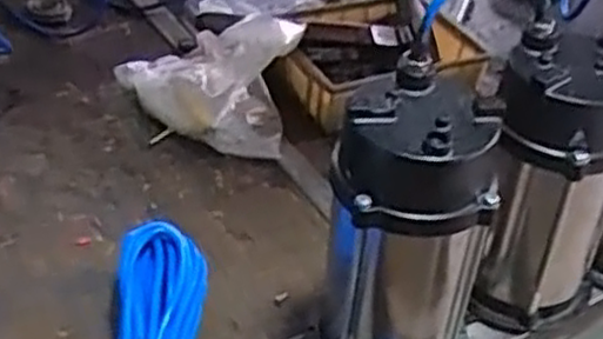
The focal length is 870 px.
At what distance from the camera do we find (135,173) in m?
0.927

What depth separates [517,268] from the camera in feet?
2.557

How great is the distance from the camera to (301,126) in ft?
3.234

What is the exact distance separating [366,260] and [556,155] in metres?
0.172

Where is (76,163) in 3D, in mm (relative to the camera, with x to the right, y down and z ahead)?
(-240, -7, 940)

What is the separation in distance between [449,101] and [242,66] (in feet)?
1.162

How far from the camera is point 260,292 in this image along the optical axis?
0.811 m

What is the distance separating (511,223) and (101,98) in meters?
0.522

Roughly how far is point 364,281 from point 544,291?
21.0 cm

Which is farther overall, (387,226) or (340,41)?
(340,41)

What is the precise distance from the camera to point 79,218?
0.874 meters

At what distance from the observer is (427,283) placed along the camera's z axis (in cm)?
69.1

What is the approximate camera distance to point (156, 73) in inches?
40.05

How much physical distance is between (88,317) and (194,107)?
27.3 cm

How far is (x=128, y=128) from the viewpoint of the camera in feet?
3.270

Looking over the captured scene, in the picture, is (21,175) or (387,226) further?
(21,175)

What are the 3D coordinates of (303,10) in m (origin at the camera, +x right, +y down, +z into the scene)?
(0.003, -0.200, 1.106)

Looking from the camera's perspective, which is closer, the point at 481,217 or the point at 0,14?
the point at 481,217

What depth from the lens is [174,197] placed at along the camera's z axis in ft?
2.979

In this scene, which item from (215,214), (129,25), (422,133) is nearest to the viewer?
(422,133)

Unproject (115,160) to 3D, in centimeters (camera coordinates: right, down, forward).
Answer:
(-19.9, -0.9, 94.4)

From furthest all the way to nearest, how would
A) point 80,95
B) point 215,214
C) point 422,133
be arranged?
point 80,95 > point 215,214 > point 422,133

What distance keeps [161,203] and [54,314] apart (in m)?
0.172
